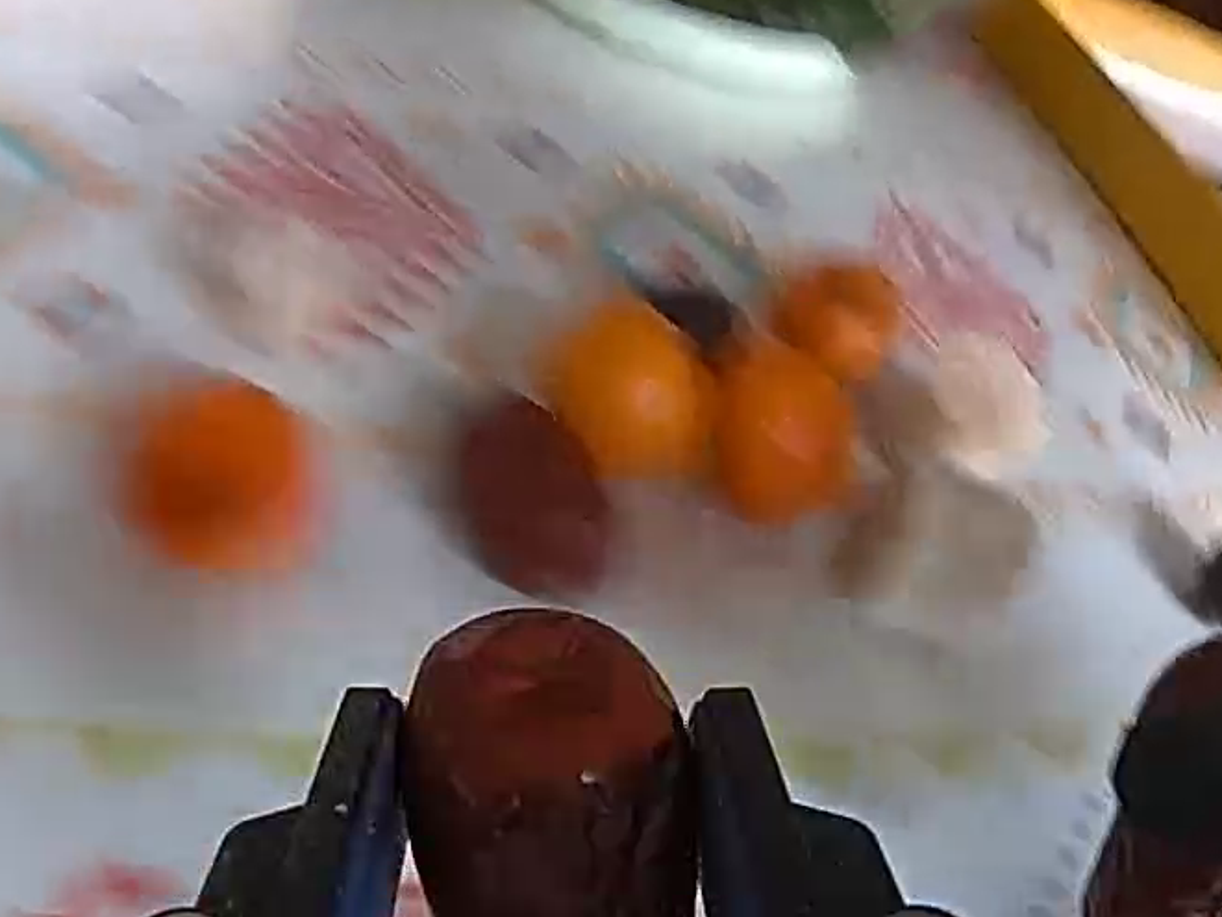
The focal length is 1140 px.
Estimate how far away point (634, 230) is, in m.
0.30
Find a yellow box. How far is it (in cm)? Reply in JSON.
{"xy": [1052, 25], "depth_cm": 44.6}
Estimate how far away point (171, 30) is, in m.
0.32
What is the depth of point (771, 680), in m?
0.21
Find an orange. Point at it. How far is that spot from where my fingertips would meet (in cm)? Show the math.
Where the fingertips would meet: at (548, 721), depth ≈ 13.1 cm
Orange: at (630, 384), depth ≈ 21.5 cm
Forward = object depth - fingertip depth = 21.5 - 13.1 = 8.4 cm
Right of the fingertips ≈ 1.5 cm
Down from the fingertips ≈ -4.2 cm
Distance = √(forward² + right² + down²) = √(8.4² + 1.5² + (-4.2)²) = 9.5 cm
